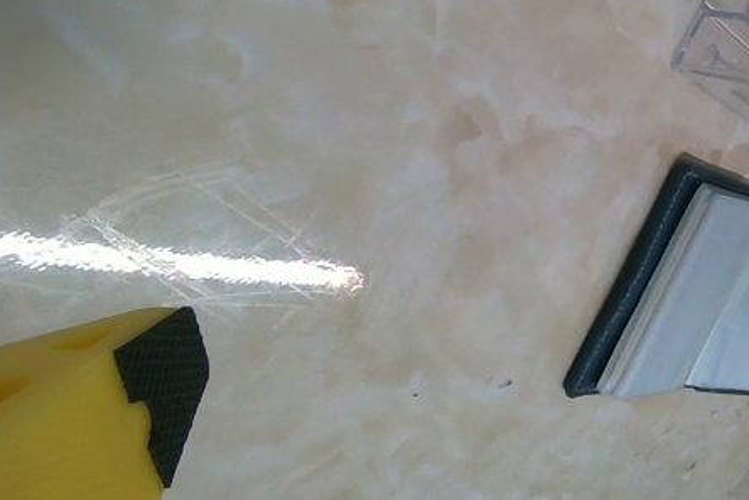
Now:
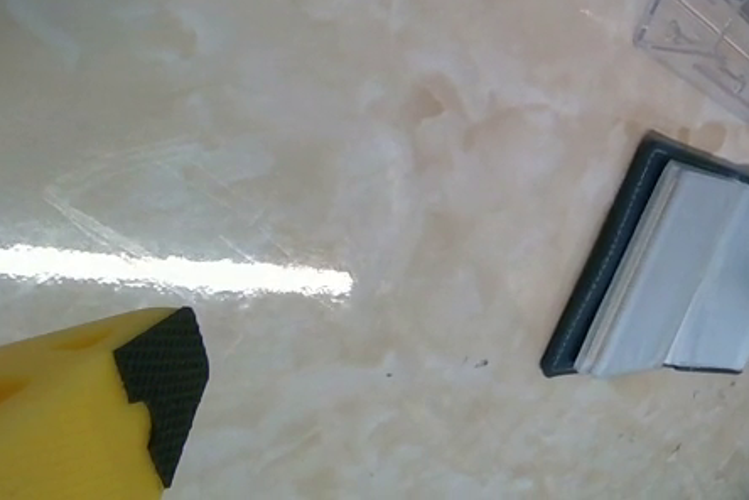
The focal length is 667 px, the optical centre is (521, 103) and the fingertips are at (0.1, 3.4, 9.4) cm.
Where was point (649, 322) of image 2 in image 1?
[673, 344]
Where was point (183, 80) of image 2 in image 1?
[227, 103]
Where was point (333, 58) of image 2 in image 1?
[376, 81]
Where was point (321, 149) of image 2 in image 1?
[360, 172]
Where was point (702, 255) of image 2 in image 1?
[729, 278]
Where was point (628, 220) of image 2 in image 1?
[657, 242]
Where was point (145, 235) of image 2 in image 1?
[184, 256]
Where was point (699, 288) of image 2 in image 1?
[723, 309]
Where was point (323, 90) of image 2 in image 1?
[364, 113]
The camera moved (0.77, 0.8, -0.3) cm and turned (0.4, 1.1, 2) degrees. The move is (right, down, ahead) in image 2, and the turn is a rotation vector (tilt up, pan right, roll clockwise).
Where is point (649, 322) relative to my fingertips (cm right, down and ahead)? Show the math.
Same point in image 1: (673, 344)
Lens distortion: small
Corrected for the turn = (673, 344) rotated by (-0.4, -1.1, -2) degrees = (668, 343)
Parallax in y = 343 - 322 = 21 px
Pixels from centre = 343 - 103 = 240 px
Depth = (focal length * move down - pixels from centre * move ahead) / parallax = (667 * 0.8 - 240 * (-0.3)) / 21 = (533.6 - (-72)) / 21 = 605.6 / 21 = 28.8 cm
Right of the camera = (x - centre x) * depth / focal length = (649 - 521) * 28.8 / 667 = 5.5 cm
Down from the camera = (y - centre y) * depth / focal length = (322 - 103) * 28.8 / 667 = 9.5 cm
From the fingertips = (right, down, depth) - fingertips = (5.5, 9.5, 28.8) - (0.1, 3.4, 9.4) = (5.4, 6.1, 19.4) cm
Would the fingertips close on that exact spot? no
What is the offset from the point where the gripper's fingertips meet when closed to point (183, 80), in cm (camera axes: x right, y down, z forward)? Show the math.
Same point in image 1: (227, 103)
Lens distortion: small
Corrected for the turn = (227, 103) rotated by (-0.4, -1.1, -2) degrees = (212, 118)
Parallax in y = 118 - 80 = 38 px
Pixels from centre = 118 - 103 = 15 px
Depth = (focal length * move down - pixels from centre * move ahead) / parallax = (667 * 0.8 - 15 * (-0.3)) / 38 = (533.6 - (-4.5)) / 38 = 538.1 / 38 = 14.2 cm
Right of the camera = (x - centre x) * depth / focal length = (183 - 521) * 14.2 / 667 = -7.2 cm
Down from the camera = (y - centre y) * depth / focal length = (80 - 103) * 14.2 / 667 = -0.5 cm
From the fingertips = (right, down, depth) - fingertips = (-7.2, -0.5, 14.2) - (0.1, 3.4, 9.4) = (-7.3, -3.9, 4.8) cm
Would the fingertips close on that exact spot? no
